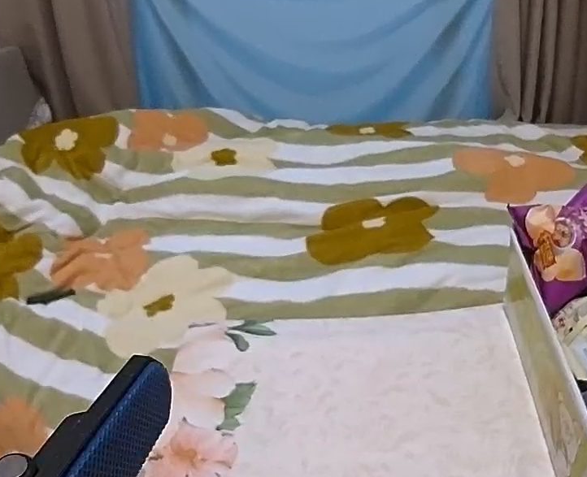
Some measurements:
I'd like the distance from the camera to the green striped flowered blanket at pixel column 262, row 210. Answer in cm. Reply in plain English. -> Measured from the camera, the green striped flowered blanket at pixel column 262, row 210 is 112.3 centimeters away.
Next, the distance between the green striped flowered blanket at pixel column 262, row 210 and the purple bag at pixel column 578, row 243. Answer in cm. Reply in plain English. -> The real-world distance between the green striped flowered blanket at pixel column 262, row 210 and the purple bag at pixel column 578, row 243 is approximately 78.2 centimeters.
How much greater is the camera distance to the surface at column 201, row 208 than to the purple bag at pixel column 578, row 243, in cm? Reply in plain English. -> The depth of the surface at column 201, row 208 minus the depth of the purple bag at pixel column 578, row 243 comes out to 72.8 centimeters.
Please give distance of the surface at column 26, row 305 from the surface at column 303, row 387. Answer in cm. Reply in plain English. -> In the real scene, the surface at column 26, row 305 and the surface at column 303, row 387 are separated by 69.2 centimeters, point to point.
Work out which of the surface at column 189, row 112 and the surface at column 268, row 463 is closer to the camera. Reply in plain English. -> Of the surface at column 189, row 112 and the surface at column 268, row 463, the camera is closer to the surface at column 268, row 463.
